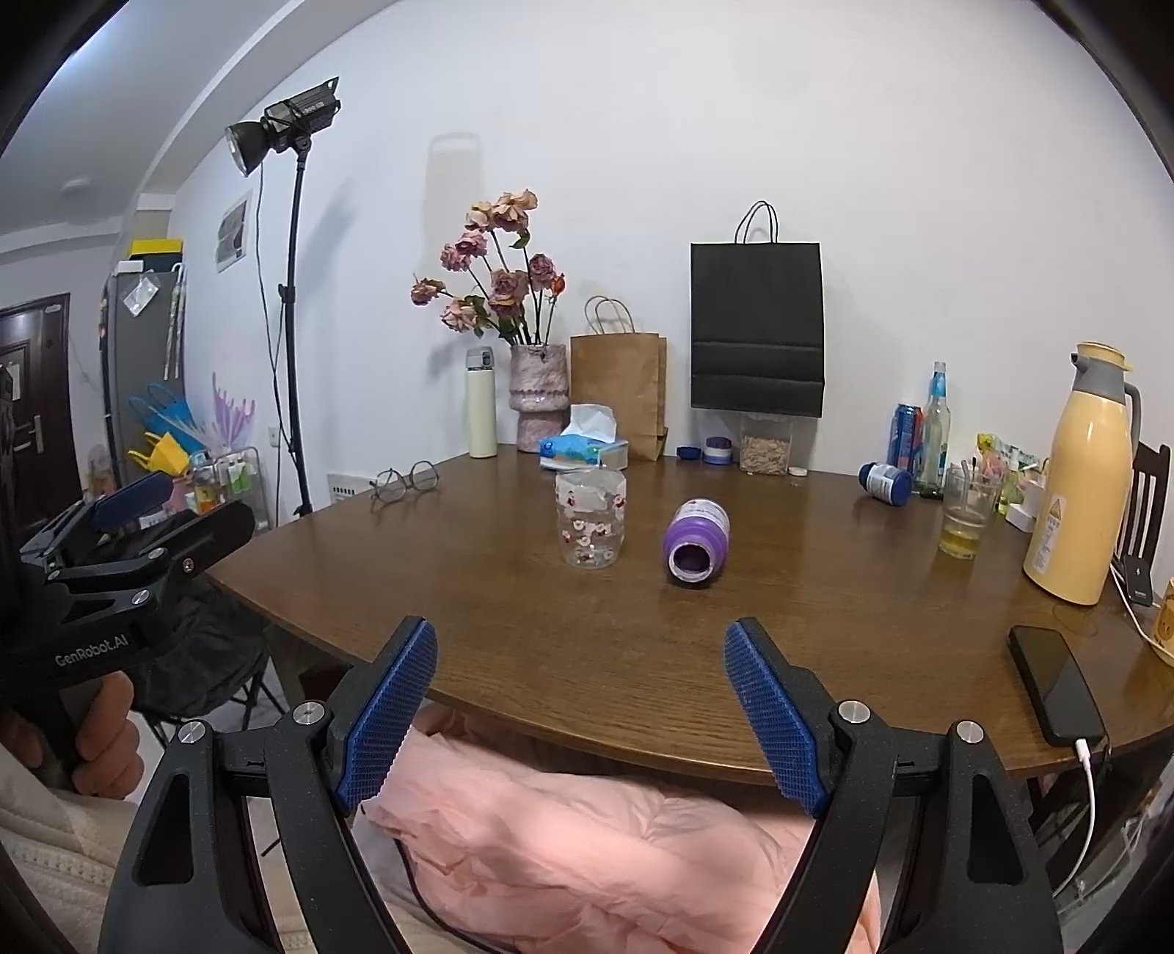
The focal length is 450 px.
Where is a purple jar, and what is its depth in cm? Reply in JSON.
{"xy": [698, 531], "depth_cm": 40.9}
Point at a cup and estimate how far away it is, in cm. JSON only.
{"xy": [593, 498], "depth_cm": 43.1}
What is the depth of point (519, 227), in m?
0.70
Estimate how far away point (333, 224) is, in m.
1.17
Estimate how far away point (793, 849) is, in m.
0.20
